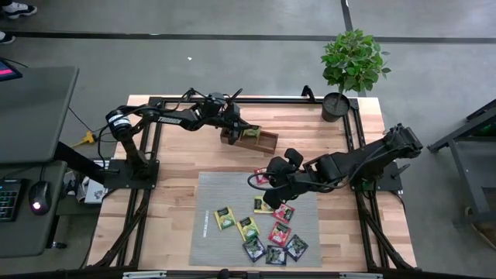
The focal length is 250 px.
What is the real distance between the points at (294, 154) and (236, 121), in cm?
32.2
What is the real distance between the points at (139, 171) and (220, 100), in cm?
40.0
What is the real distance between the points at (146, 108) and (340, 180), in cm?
57.4
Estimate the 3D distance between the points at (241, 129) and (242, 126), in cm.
1.5
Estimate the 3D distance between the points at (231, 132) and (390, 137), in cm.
52.1
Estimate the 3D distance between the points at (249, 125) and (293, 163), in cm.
30.1
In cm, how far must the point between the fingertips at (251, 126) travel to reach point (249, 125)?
1.8
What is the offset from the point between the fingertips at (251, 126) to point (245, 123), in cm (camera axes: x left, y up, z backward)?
2.5, 1.2, 1.5
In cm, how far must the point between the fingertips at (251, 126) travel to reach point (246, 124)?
3.2
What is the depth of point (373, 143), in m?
0.620
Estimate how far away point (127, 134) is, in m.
0.706
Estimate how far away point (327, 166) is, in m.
0.605
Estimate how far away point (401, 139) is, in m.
0.614
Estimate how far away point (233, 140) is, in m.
0.922
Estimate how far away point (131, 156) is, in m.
0.847
